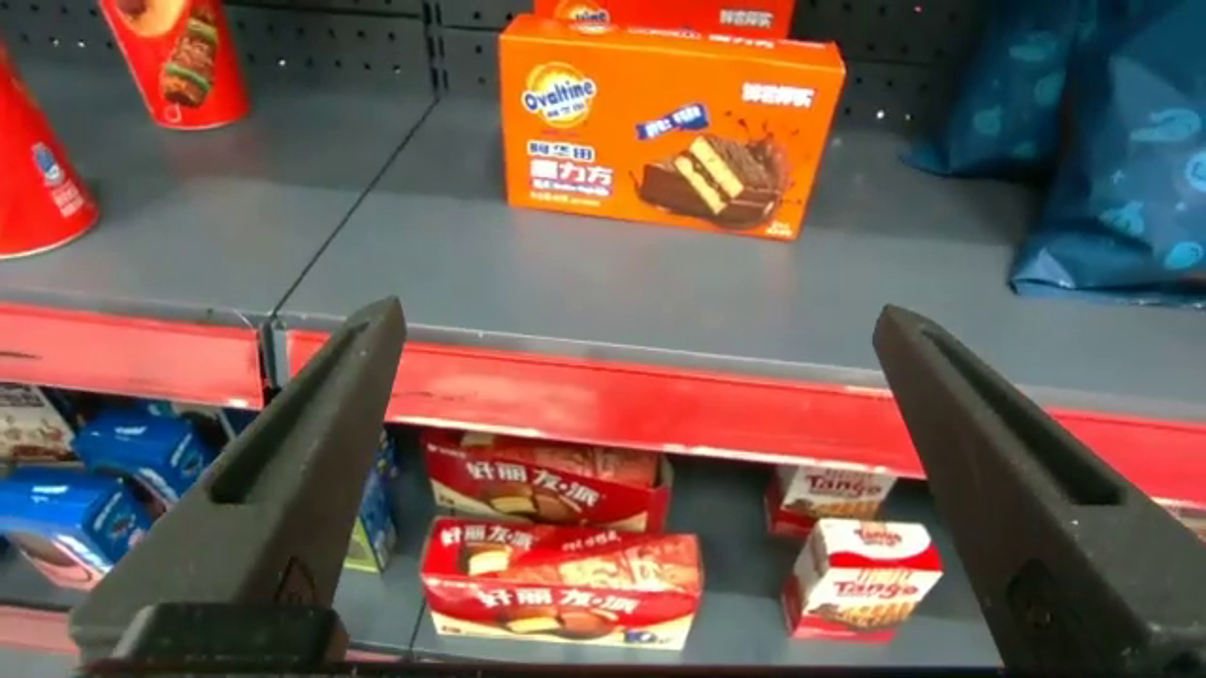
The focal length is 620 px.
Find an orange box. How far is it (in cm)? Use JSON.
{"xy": [668, 121], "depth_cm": 32.4}
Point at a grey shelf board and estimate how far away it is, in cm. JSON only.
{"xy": [739, 631], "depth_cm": 58.6}
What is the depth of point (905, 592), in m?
0.528
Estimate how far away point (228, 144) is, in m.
0.436
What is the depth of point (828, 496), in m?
0.628
